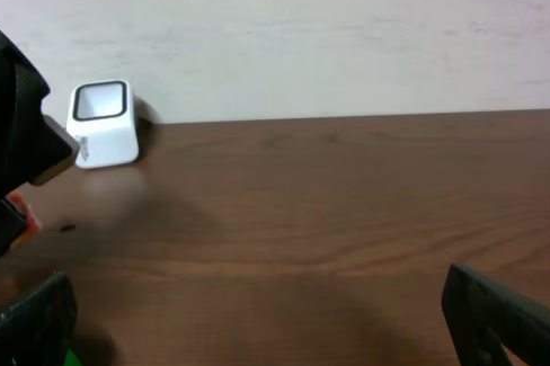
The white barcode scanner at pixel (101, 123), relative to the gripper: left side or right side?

left

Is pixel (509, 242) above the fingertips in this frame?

yes

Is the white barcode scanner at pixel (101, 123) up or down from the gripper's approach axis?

down

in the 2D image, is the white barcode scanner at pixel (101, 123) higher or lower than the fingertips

higher

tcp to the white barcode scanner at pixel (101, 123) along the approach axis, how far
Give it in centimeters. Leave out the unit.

38.0

